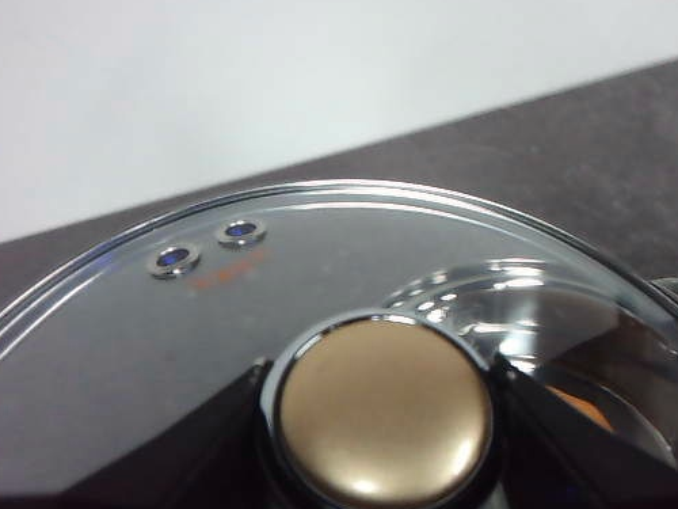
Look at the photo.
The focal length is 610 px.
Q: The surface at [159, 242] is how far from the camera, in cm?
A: About 22.4 centimetres.
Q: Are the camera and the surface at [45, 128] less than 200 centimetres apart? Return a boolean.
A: True
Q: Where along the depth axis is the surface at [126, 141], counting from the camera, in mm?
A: 748 millimetres or so.
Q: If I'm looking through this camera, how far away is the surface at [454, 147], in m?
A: The camera is 0.837 metres from the surface at [454, 147].
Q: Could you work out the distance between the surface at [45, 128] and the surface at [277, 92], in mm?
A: It comes to 263 millimetres.
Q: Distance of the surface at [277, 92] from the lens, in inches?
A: 30.2 inches from the camera.
